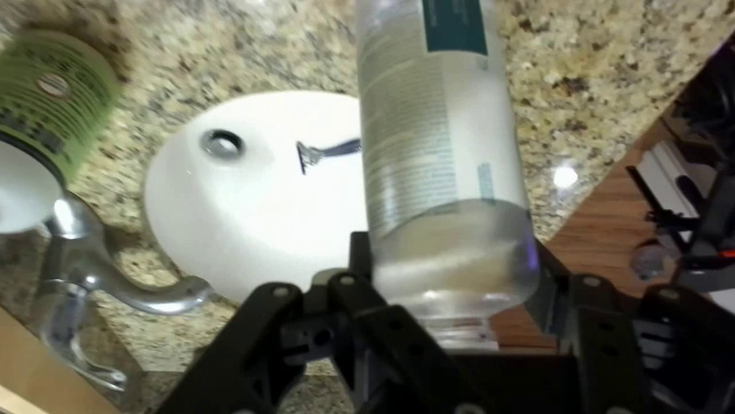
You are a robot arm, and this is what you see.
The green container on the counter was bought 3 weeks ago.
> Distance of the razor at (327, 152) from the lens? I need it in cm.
36.1 cm
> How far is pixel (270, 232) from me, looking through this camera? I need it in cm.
47.3 cm
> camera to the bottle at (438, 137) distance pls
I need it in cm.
13.3 cm
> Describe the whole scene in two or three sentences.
A black gripper holds a clear, labelled bottle over a speckled stone counter with a white sink set into it. A razor lies in the sink, and a metal faucet and a green container with a white end are on the left. Part of a wooden floor and some dark equipment can be seen on the right.
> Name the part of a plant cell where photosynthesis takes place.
The chloroplast
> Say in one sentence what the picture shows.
The picture shows a black gripper holding a bottle above a sink with a razor in it, beside a metal faucet and a green container.
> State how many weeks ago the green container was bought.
The green container was bought 3 weeks ago.
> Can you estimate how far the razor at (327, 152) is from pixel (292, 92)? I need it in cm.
7.0 cm
